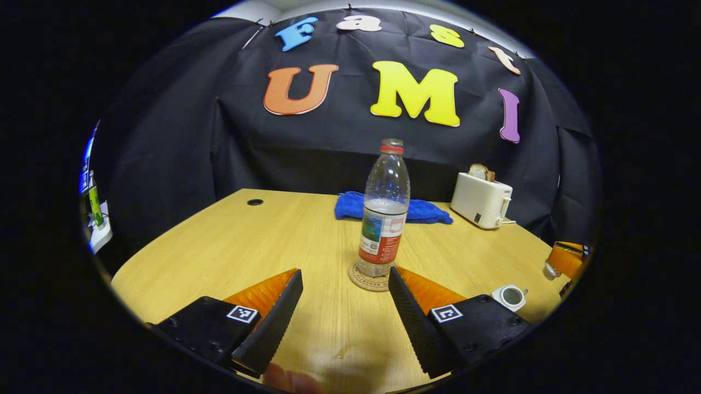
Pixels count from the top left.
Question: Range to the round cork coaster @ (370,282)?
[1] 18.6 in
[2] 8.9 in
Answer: [2]

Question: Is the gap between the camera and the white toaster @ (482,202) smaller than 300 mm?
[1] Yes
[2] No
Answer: [2]

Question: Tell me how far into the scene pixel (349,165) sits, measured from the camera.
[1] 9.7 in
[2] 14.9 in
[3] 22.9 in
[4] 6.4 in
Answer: [3]

